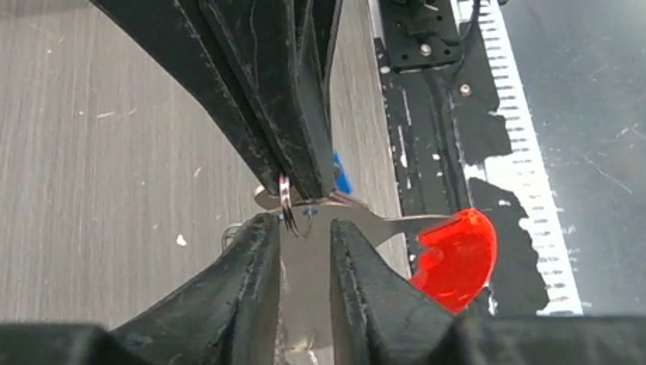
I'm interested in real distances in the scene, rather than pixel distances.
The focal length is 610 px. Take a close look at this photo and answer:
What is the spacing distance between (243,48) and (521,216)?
444 mm

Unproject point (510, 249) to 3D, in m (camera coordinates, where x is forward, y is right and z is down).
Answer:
(0.503, 0.153, 0.054)

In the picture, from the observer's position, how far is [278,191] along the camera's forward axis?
0.150 metres

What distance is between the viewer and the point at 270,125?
129 mm

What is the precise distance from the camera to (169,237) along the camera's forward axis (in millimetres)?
526

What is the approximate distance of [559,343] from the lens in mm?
35

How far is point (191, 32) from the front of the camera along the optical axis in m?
0.109

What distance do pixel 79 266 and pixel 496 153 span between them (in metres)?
0.376

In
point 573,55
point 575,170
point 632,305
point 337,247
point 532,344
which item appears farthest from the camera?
point 573,55

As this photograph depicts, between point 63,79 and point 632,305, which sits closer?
point 632,305

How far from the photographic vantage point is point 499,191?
1.716ft

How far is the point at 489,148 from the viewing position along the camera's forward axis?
1.768 feet

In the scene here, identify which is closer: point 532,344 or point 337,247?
point 532,344

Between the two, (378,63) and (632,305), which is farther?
(378,63)

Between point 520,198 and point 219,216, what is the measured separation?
10.17 inches

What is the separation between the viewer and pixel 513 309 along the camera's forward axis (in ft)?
1.590

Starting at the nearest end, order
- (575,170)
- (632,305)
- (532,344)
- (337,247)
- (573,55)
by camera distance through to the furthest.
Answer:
(532,344), (337,247), (632,305), (575,170), (573,55)

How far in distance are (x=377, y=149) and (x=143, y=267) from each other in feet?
0.746

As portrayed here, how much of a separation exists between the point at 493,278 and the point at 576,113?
0.175m

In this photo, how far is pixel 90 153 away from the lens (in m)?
0.562

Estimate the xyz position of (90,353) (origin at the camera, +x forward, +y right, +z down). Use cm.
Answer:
(3.7, -1.4, 1.0)

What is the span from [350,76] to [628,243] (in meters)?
0.280

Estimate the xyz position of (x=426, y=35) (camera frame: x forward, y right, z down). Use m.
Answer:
(0.583, 0.100, -0.142)
